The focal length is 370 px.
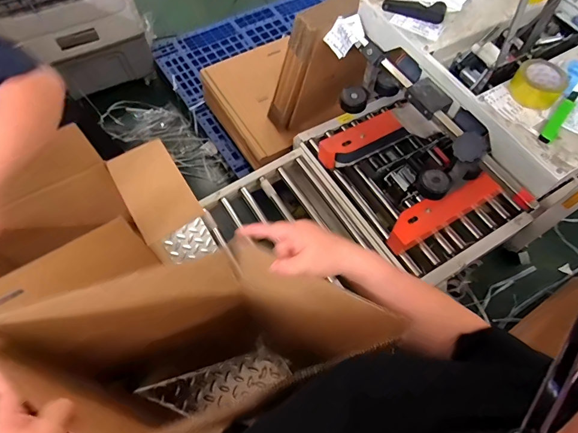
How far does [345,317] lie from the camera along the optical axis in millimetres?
514

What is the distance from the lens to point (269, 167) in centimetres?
130.2

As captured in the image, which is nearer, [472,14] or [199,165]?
[472,14]

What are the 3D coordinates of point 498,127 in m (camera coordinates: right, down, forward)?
(0.464, -0.198, 0.792)

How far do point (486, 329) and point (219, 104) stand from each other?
4.861 ft

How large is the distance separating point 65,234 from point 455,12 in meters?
1.179

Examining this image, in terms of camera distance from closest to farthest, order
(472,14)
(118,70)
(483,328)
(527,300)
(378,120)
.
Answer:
1. (483,328)
2. (472,14)
3. (378,120)
4. (527,300)
5. (118,70)

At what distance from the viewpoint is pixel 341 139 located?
4.002 ft

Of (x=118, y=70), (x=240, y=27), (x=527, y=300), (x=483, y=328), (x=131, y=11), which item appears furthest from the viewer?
(x=240, y=27)

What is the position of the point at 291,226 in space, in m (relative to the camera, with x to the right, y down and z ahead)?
(0.004, 0.014, 0.503)

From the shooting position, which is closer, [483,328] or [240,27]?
[483,328]

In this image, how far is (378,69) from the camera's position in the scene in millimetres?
965

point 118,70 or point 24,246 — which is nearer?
point 24,246

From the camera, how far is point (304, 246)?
0.494 meters

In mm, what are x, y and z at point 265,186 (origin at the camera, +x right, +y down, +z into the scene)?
(-77, -101, 1279)

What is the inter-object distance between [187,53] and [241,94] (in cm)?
64.6

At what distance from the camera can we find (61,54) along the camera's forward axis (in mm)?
1694

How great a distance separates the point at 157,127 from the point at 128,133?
142 mm

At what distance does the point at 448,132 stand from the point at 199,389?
0.891 meters

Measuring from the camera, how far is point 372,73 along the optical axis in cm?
99.2

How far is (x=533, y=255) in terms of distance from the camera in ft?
4.973

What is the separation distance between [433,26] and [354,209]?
564 millimetres

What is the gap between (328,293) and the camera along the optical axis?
487 mm
